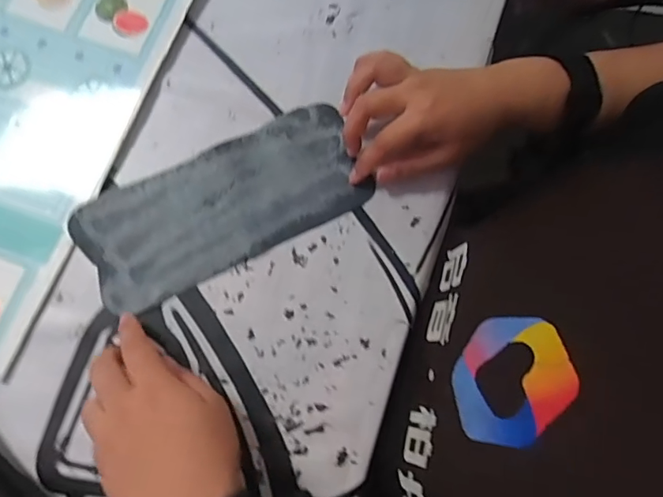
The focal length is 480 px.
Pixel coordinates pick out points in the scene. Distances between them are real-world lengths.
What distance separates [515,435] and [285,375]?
0.167 meters

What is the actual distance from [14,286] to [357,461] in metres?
0.286

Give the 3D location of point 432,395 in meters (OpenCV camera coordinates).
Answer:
(0.068, 0.099, 0.324)

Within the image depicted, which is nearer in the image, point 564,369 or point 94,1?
point 564,369

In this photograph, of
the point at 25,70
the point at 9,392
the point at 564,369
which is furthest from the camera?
the point at 25,70

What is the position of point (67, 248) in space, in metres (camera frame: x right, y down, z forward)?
(-0.204, 0.000, 0.373)

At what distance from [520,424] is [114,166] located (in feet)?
1.158

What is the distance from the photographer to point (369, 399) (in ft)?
1.158

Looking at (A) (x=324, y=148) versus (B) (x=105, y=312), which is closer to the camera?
(B) (x=105, y=312)

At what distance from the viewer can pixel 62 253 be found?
372mm

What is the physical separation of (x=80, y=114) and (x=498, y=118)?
34.0cm

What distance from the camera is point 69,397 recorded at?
0.348 metres

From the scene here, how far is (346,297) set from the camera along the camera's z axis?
372 mm

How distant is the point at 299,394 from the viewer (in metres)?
0.353

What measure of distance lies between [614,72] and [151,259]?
1.296 feet

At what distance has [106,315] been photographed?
36.1cm

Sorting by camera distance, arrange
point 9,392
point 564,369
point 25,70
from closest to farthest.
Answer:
point 564,369 < point 9,392 < point 25,70

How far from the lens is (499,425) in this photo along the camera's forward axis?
26.1 cm

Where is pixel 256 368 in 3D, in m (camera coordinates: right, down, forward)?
(-0.055, 0.089, 0.357)

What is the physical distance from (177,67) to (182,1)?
6.5 centimetres

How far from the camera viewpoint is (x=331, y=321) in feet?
1.204

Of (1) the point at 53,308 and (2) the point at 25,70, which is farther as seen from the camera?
(2) the point at 25,70

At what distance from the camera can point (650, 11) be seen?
85.3cm
